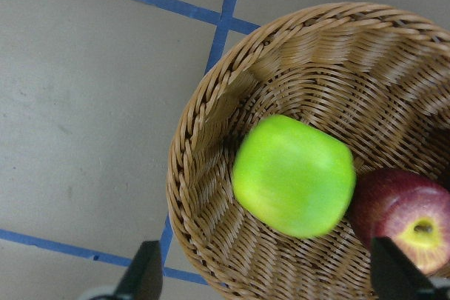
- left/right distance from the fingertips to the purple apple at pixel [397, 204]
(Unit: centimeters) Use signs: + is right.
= 10.3
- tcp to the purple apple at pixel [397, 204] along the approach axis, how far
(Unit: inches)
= 3.5
